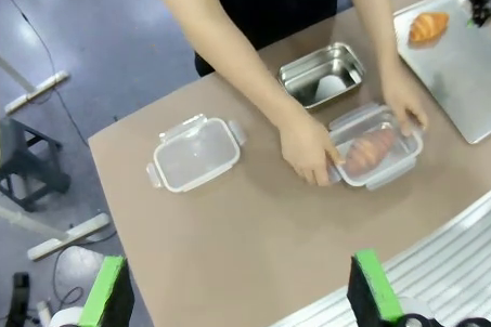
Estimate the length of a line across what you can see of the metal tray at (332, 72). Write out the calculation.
Real size ≈ 11.6 cm
Opposite edges: (311, 53), (332, 97)
Size in the image = √((332 − 311)² + (97 − 53)²) = 49 px
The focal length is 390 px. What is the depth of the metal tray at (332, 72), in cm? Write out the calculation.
Depth = focal length × real size / size in the image = 390 × 11.6 / 49 = 92.3 cm
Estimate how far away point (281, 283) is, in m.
0.757
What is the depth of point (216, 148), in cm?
89.1
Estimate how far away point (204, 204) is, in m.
0.846
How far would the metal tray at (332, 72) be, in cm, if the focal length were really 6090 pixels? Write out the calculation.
Depth = focal length × real size / size in the image = 6090 × 11.6 / 49 = 1441.7 cm
